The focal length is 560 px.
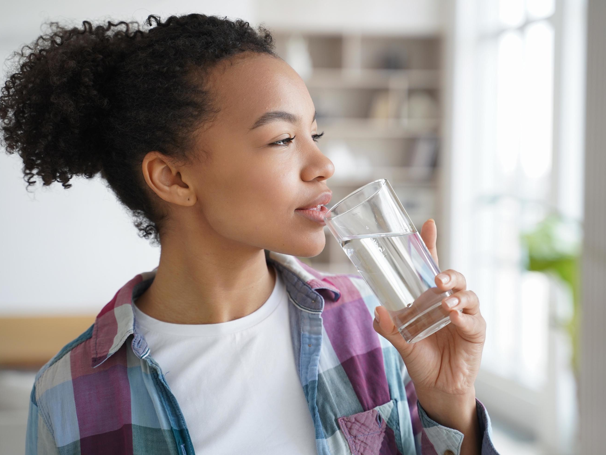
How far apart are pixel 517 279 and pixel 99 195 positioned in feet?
10.2

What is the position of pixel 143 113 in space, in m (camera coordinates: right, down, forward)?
(-0.30, -0.22, 1.06)

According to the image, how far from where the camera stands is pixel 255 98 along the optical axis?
100 cm

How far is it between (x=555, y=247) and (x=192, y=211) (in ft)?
8.03

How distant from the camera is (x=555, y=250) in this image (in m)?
2.98

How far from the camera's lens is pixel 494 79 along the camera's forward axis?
170 inches

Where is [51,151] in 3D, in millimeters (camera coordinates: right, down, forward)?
(-509, -154, 1131)

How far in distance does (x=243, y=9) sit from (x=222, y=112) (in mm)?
3681

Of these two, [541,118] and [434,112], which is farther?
[434,112]

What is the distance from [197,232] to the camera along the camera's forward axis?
3.62 feet

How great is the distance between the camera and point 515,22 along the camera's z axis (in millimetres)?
4036

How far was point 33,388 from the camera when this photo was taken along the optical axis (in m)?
1.06

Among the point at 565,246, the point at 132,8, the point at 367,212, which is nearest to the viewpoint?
the point at 367,212

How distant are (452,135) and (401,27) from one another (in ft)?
3.24

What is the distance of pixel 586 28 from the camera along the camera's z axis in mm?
1898

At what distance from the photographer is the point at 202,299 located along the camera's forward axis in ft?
3.62

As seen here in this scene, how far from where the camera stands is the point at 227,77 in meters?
1.03

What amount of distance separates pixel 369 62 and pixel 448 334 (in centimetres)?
435

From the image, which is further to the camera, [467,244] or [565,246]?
[467,244]

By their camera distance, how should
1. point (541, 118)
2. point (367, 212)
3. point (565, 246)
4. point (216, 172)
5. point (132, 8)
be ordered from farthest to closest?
point (132, 8), point (541, 118), point (565, 246), point (216, 172), point (367, 212)

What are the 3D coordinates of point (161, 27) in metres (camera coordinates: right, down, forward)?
(-0.28, -0.39, 1.10)

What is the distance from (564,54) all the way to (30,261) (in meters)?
3.87

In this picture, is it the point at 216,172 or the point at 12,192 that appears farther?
the point at 12,192
